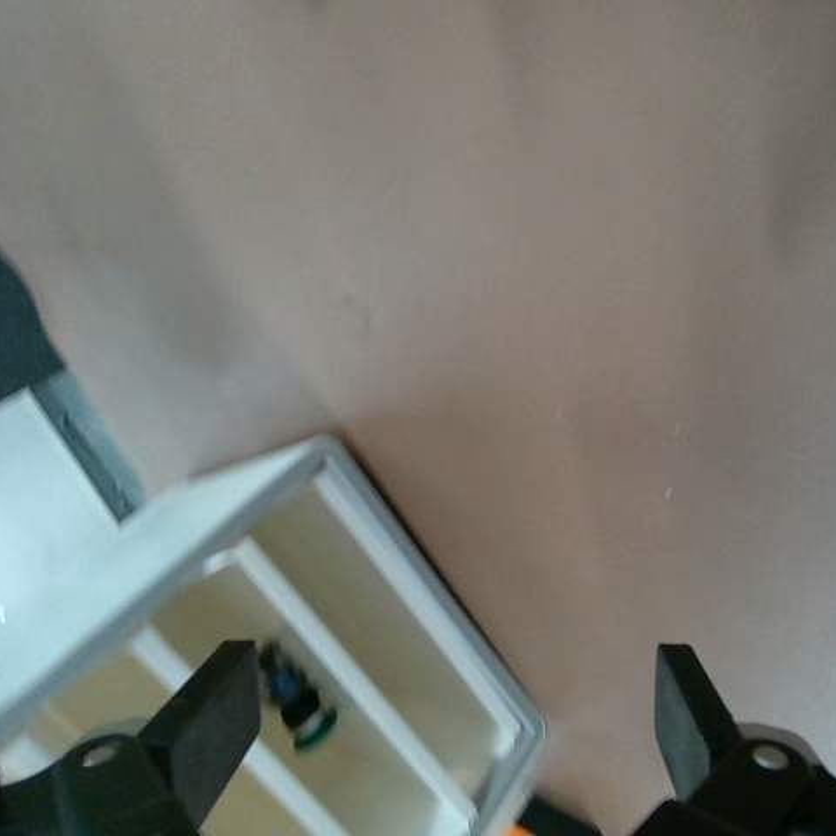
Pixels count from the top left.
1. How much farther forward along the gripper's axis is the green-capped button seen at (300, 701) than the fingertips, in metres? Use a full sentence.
The gripper's remaining advance to be level with the green-capped button seen at (300, 701) is 0.32 m.
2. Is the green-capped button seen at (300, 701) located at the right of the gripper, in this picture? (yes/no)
no
